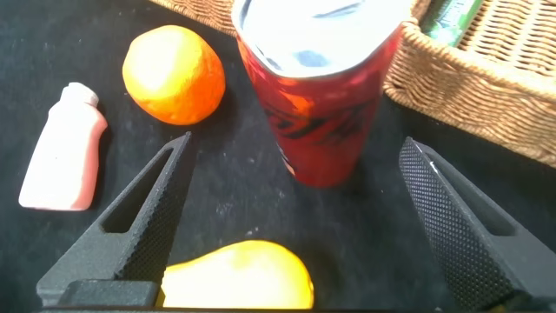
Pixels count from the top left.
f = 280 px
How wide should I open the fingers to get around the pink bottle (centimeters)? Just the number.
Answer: 5.1
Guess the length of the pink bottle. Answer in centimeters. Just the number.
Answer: 11.0
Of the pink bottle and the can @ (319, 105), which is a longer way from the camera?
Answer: pink bottle
